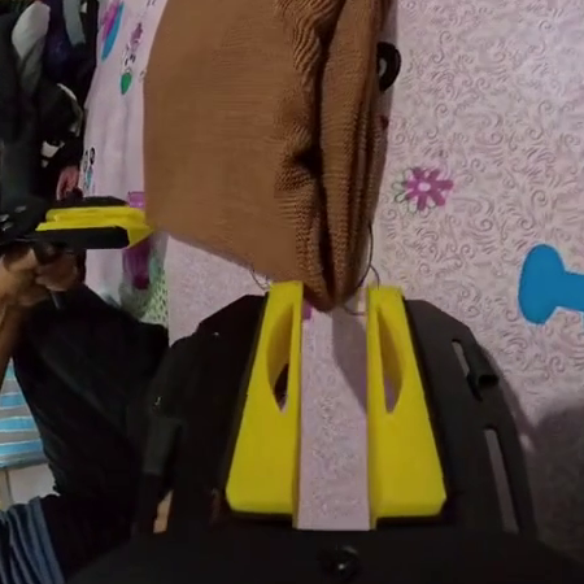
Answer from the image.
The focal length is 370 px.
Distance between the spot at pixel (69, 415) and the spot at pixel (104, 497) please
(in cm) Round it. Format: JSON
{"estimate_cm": 13}
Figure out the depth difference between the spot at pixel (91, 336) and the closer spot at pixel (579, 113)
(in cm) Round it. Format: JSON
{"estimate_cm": 37}
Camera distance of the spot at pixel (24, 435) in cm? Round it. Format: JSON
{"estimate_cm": 168}
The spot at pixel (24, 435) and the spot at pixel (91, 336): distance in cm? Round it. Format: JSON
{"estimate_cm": 187}
